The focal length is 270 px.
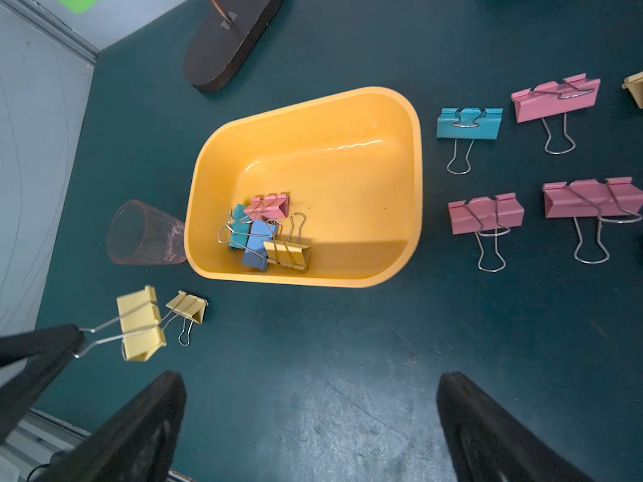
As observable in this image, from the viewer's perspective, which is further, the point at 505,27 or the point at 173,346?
the point at 173,346

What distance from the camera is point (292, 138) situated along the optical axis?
31.0 cm

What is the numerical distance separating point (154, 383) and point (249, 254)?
0.228m

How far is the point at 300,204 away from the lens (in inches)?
12.52

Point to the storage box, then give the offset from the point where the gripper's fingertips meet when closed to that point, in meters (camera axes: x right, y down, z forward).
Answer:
[350, 167], offset (0.037, -0.126, 0.209)

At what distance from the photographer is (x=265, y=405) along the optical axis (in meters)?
0.284

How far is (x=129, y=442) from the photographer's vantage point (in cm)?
6.6

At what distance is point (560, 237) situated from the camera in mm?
227

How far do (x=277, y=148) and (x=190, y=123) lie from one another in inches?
8.23

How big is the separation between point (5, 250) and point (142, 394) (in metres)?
0.669

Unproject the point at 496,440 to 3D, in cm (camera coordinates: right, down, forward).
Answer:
(3.9, 4.2, 6.5)

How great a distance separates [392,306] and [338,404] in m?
0.100

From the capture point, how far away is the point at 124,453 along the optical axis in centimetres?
6.4

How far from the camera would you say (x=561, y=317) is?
216 millimetres

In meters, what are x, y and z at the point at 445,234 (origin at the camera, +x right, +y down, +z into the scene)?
(0.114, -0.006, 0.257)

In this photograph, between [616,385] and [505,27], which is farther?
[505,27]

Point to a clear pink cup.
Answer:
(141, 233)

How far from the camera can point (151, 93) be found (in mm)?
499

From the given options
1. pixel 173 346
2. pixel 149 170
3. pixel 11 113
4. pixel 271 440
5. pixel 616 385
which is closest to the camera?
pixel 616 385
